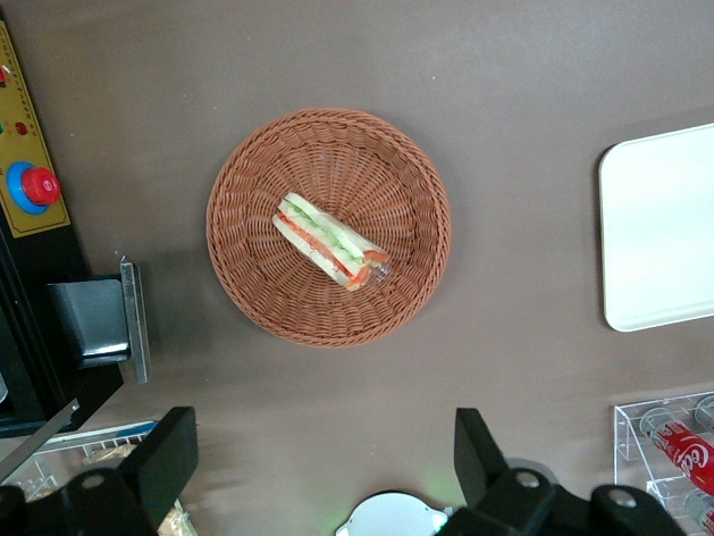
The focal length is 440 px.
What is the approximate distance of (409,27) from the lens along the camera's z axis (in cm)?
51.4

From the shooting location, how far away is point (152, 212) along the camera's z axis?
57.6 cm

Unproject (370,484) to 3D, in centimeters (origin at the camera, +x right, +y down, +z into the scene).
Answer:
(2.2, 35.2, 70.9)

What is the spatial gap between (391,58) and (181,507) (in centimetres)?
74.3

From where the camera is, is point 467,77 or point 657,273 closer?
point 467,77

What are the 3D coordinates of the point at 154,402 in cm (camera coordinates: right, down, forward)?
(-30.4, 20.3, 66.0)

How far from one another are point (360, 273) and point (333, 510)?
47.5 centimetres

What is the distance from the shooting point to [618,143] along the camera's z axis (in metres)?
0.551

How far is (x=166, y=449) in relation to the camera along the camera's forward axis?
0.125 metres

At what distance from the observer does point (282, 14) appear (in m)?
0.510

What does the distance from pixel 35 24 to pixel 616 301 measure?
808mm

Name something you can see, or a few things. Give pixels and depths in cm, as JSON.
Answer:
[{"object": "basket", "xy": [404, 166], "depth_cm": 52.5}, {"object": "sandwich", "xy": [333, 241], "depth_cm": 48.7}, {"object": "tray", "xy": [664, 229], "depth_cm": 58.2}]

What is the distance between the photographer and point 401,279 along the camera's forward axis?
1.907 feet

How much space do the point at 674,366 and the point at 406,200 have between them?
0.481 m

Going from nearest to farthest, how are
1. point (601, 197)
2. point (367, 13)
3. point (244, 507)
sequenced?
point (367, 13) < point (601, 197) < point (244, 507)

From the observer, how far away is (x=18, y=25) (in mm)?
512

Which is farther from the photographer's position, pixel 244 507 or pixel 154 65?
pixel 244 507

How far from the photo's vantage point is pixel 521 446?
2.260ft
